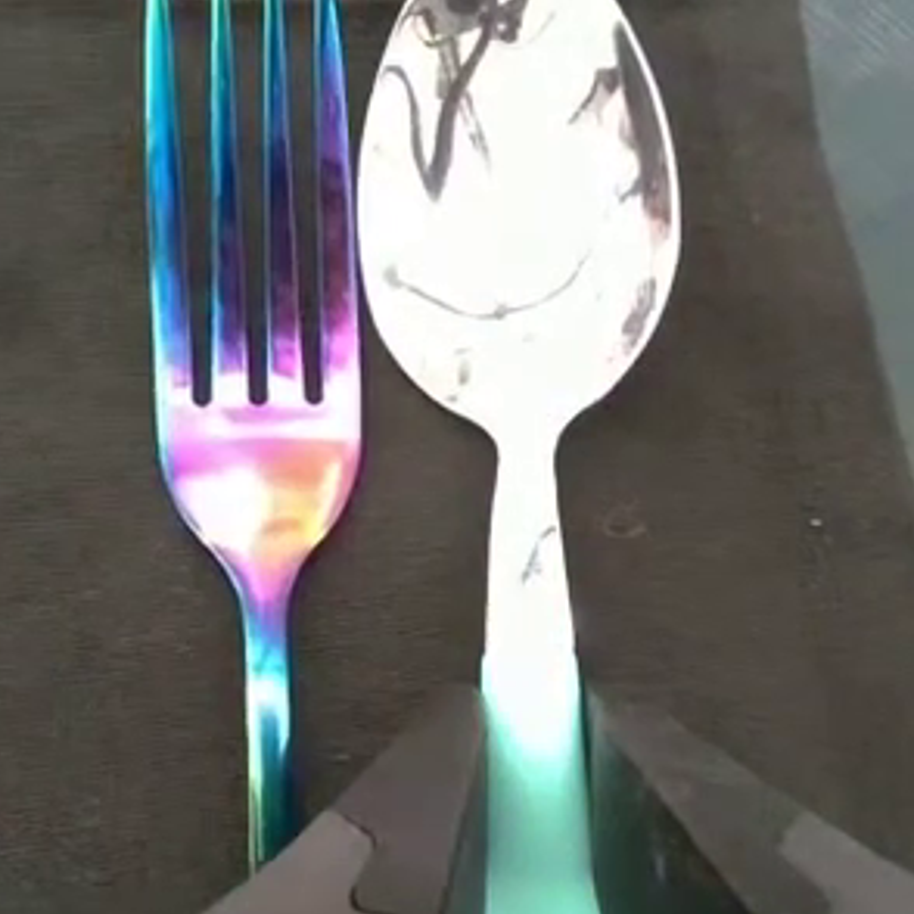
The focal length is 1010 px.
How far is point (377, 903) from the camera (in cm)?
6.2
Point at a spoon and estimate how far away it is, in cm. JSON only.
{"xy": [520, 222], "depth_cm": 11.8}
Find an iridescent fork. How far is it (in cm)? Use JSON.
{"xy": [256, 439], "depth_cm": 12.2}
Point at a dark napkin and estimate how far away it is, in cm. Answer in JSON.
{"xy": [753, 586], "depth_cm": 13.2}
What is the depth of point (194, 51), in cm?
13.5
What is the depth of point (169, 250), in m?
0.126
